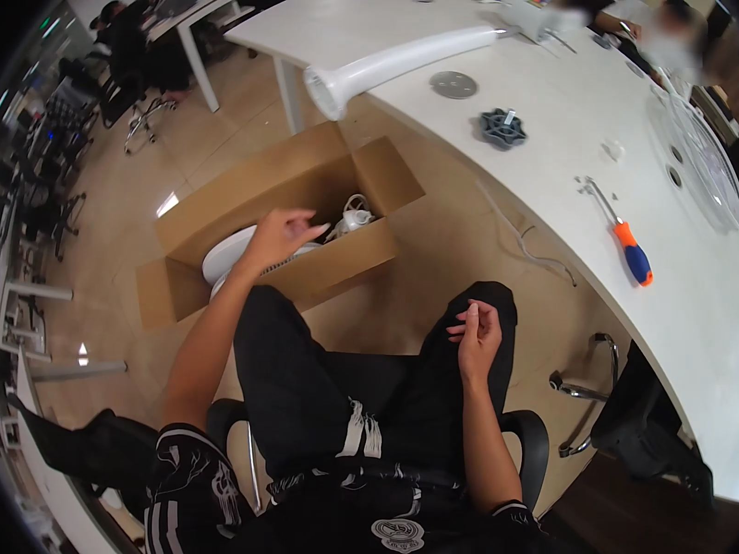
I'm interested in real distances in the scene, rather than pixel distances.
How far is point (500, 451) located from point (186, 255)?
2.909 feet

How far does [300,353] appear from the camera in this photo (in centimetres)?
52.1

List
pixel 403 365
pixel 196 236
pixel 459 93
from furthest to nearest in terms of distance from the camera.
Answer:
pixel 196 236, pixel 403 365, pixel 459 93

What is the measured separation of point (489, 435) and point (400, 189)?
529 millimetres

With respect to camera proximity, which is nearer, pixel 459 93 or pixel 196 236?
pixel 459 93

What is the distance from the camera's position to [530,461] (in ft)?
1.102

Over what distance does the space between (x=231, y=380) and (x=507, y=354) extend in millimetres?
533

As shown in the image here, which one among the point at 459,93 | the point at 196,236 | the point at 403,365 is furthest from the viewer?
the point at 196,236

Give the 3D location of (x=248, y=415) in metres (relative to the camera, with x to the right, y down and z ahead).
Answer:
(-0.238, 0.266, 0.466)

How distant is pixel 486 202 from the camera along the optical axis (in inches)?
43.52

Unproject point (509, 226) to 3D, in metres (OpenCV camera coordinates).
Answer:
(0.589, -0.218, 1.084)

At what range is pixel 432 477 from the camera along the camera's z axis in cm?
36.3

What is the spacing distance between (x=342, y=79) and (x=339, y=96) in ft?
0.095

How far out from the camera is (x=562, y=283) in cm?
103.2

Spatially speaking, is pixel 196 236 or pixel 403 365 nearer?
pixel 403 365

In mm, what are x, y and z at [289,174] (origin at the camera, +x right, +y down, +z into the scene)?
(-197, -247, 639)

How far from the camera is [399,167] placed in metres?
0.626

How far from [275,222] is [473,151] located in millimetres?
306

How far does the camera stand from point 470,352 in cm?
39.1

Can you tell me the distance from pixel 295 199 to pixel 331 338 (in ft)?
2.014

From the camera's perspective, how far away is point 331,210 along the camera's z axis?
756 millimetres

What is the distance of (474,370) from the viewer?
390 mm
